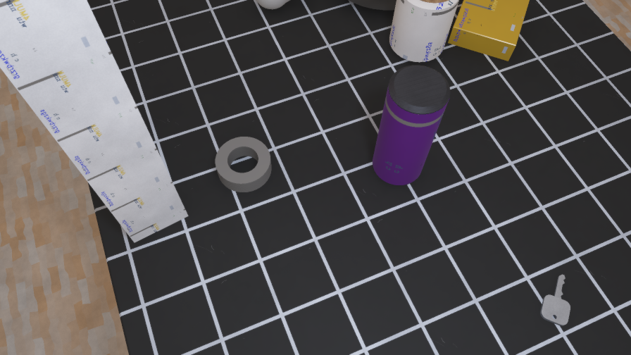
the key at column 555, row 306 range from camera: 19.0 inches
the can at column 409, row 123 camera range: 17.6 inches
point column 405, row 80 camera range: 17.5 inches
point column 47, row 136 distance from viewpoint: 63.3 inches
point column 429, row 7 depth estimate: 21.7 inches
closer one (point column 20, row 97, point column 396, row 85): point column 396, row 85
